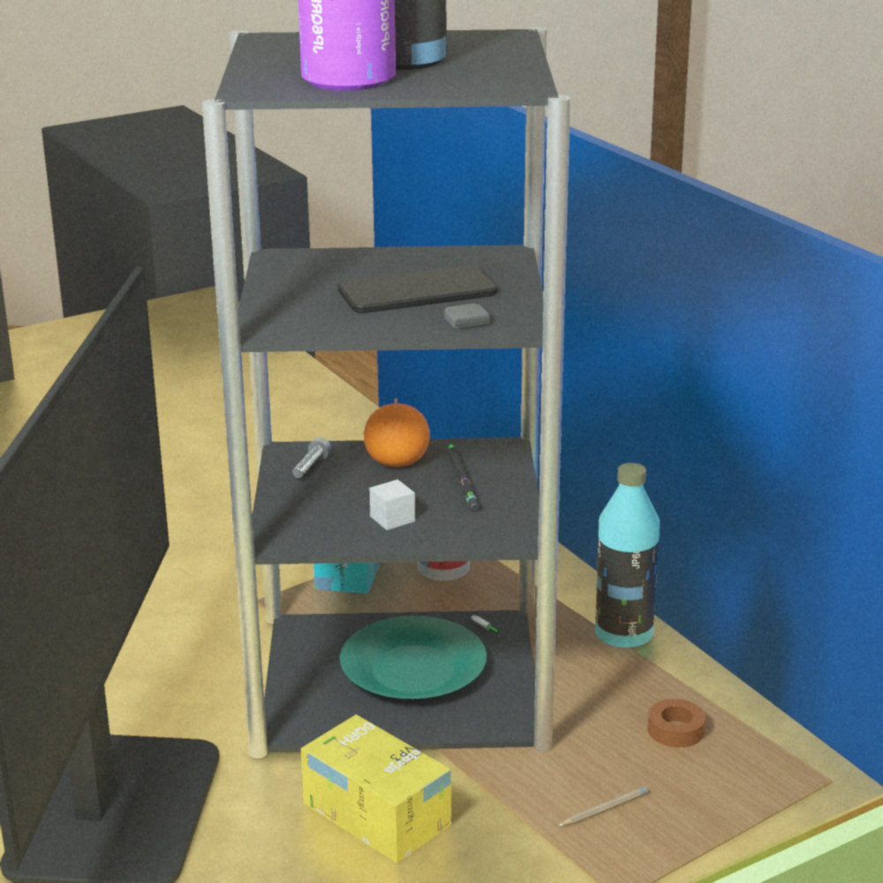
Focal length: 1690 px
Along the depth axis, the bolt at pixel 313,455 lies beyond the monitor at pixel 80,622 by twenty-eight centimetres.
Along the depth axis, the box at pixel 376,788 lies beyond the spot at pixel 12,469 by twenty-six centimetres.
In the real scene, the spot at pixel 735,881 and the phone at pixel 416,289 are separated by sixty-two centimetres, point to point.
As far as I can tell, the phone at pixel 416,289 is one hundred sixty-two centimetres from the camera.
